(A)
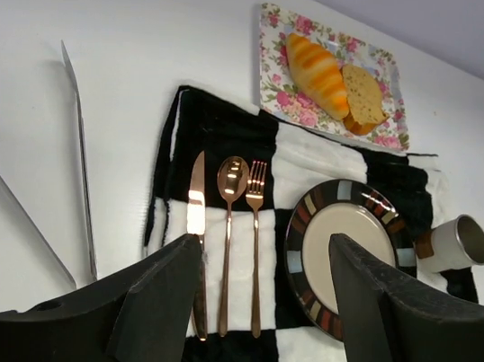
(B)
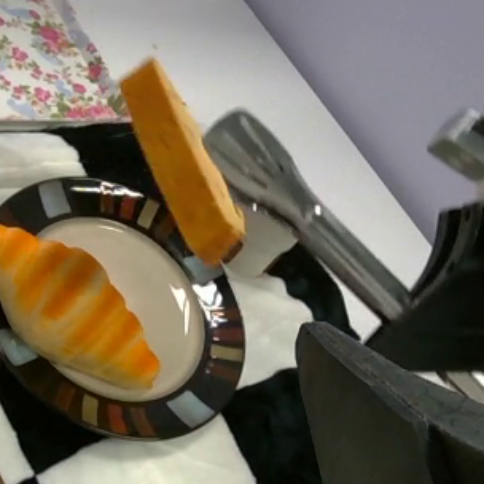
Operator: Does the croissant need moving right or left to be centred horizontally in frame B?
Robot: Right.
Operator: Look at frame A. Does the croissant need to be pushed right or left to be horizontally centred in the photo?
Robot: Left.
